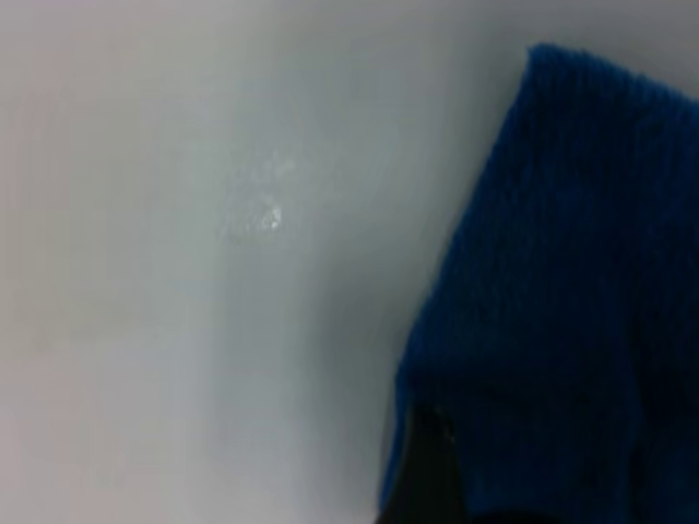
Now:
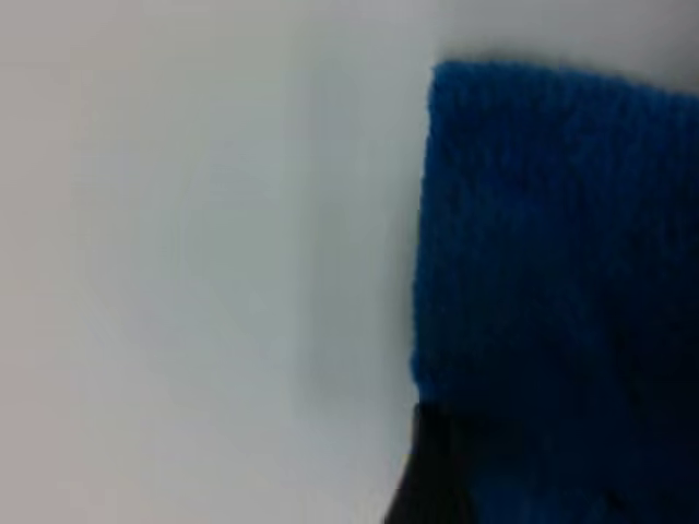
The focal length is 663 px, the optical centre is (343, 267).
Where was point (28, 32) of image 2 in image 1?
out of view
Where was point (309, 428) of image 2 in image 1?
[138, 348]
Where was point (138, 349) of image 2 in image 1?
out of view
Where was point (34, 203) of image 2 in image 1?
out of view
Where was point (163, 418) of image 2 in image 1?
out of view
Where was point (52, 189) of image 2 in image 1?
out of view
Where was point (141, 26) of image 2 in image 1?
out of view
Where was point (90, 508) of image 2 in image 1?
out of view
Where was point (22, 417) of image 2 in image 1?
out of view
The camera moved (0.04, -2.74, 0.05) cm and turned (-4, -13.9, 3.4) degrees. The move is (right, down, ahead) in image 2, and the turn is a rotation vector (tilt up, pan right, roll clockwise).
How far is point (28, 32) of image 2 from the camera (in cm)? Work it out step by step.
Match in image 1: out of view, so can't triangulate
Depth ≈ 12.9 cm
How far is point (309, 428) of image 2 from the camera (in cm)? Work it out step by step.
Match in image 1: (138, 348)
Lens distortion: small
With the camera's turn undone = (138, 348) rotated by (4, 13.9, -3.4) degrees = (309, 305)
Disparity in y = 305 - 428 = -123 px
Pixels from centre = 305 - 267 = 38 px
Depth = (focal length × move down - pixels from centre × move ahead) / disparity = (663 × (-2.74) - 38 × 0.05) / (-123) = (-1816.62 - 1.9) / (-123) = -1818.52 / (-123) = 14.8 cm
